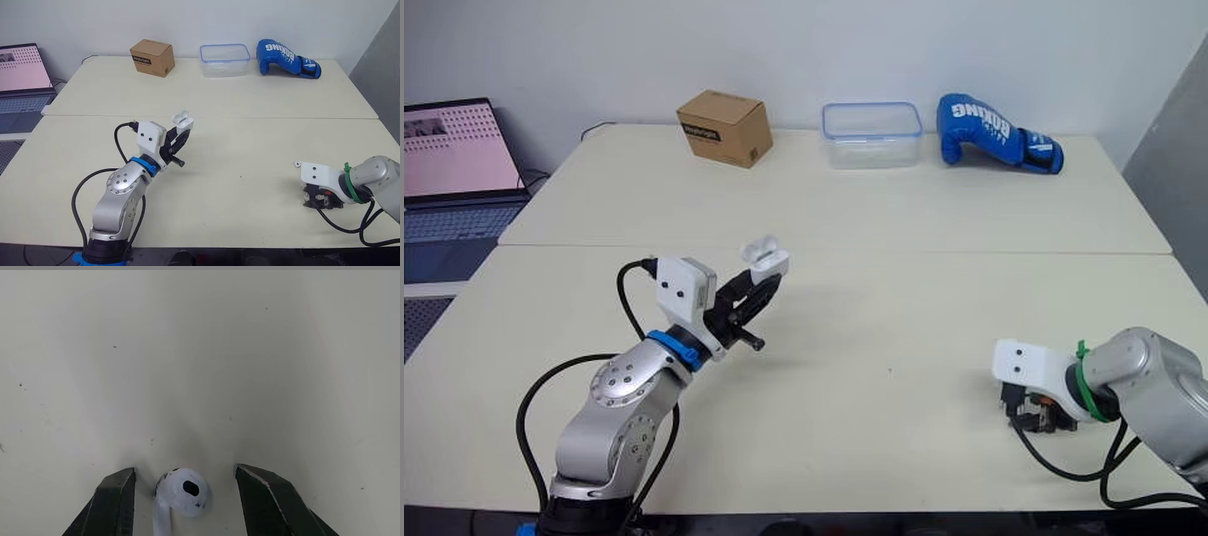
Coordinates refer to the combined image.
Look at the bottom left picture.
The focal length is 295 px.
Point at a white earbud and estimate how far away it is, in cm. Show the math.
Position in the image: (177, 500)
Endpoints: (153, 524), (200, 475)
Size in the image = sqrt((200 - 153)^2 + (524 - 475)^2) = 68 px
Physical size ≈ 2.4 cm
Depth = focal length * physical size / size in the image = 295 * 2.4 / 68 = 10.4 cm
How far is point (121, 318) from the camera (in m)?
0.094
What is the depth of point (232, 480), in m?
0.102
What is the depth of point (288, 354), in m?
0.095
